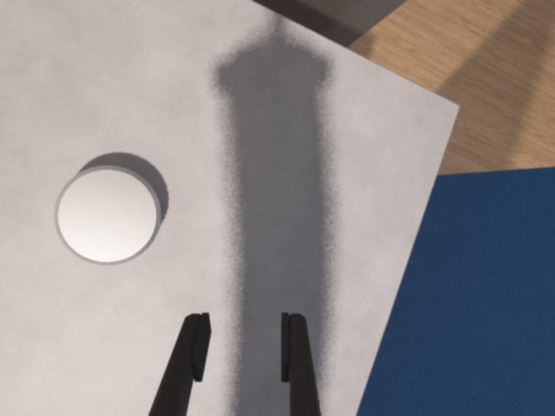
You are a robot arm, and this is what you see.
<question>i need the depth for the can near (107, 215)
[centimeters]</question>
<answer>36.7 centimeters</answer>
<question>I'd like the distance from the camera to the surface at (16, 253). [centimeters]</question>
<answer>38.1 centimeters</answer>
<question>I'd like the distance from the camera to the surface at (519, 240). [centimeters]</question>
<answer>61.4 centimeters</answer>
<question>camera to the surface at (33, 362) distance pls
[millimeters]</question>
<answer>387 millimeters</answer>
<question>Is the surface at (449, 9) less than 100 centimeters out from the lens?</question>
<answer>no</answer>
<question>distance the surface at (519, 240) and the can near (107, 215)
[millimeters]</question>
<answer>541 millimeters</answer>
